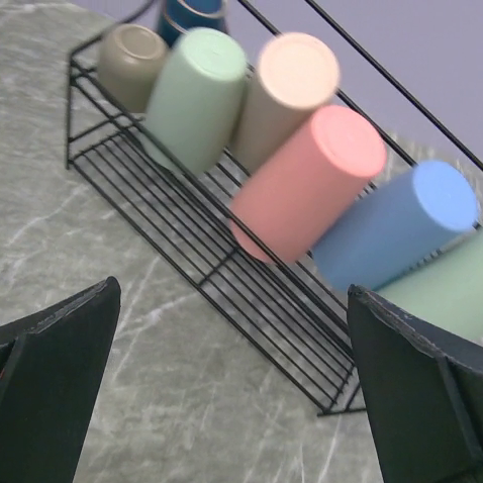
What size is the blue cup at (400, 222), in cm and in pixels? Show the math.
True size ≈ 14.0 cm
Edges: (322, 273), (466, 181)
Apparent size = √((466 - 322)² + (273 - 181)²) = 171 px
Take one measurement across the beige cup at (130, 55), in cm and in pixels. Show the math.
True size ≈ 6.4 cm
Edges: (114, 97), (142, 27)
Apparent size = √((142 - 114)² + (97 - 27)²) = 75 px
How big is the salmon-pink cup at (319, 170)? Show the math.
True size ≈ 12.0 cm
Edges: (258, 236), (367, 121)
Apparent size = √((367 - 258)² + (236 - 121)²) = 158 px
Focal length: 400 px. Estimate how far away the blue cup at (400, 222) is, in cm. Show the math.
Distance = focal length · true size / apparent size = 400 · 14.0 / 171 = 32.7 cm
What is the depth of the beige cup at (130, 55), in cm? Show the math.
Distance = focal length · true size / apparent size = 400 · 6.4 / 75 = 34.1 cm
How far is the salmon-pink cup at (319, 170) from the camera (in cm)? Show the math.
Distance = focal length · true size / apparent size = 400 · 12.0 / 158 = 30.4 cm
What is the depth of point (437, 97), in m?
0.688
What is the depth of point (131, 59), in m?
0.329
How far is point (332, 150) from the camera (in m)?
0.258
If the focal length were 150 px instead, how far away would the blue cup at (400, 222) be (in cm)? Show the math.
Distance = focal length · true size / apparent size = 150 · 14.0 / 171 = 12.3 cm
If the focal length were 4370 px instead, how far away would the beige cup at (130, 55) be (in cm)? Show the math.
Distance = focal length · true size / apparent size = 4370 · 6.4 / 75 = 372.9 cm
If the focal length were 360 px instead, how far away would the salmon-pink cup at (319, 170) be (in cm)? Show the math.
Distance = focal length · true size / apparent size = 360 · 12.0 / 158 = 27.3 cm
